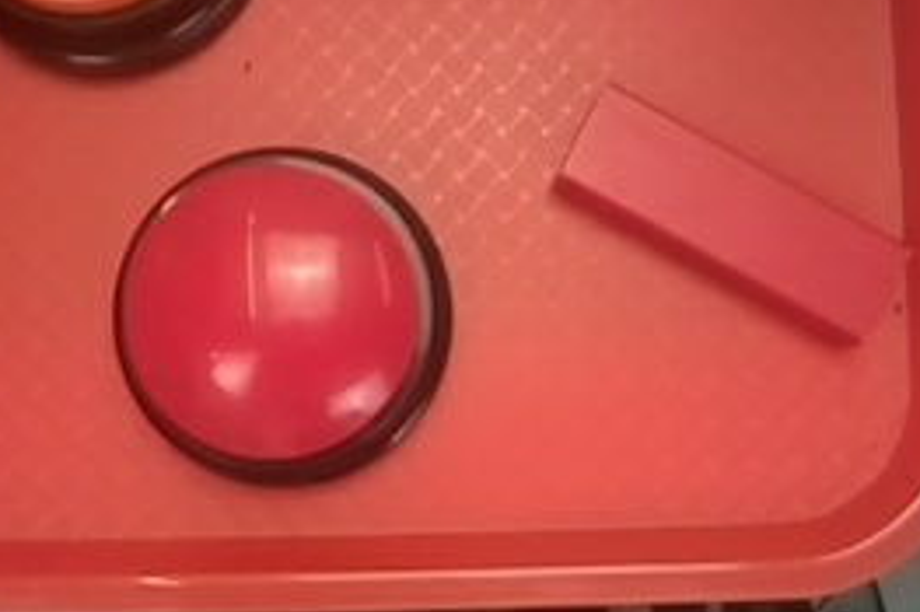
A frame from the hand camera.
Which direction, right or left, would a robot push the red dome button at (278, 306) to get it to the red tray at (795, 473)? right
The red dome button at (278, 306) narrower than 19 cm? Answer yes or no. yes
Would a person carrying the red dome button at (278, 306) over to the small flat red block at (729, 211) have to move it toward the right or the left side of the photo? right
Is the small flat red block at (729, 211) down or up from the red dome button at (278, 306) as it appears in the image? up
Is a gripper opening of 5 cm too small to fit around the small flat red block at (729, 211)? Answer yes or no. no
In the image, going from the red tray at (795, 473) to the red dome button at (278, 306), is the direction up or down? up
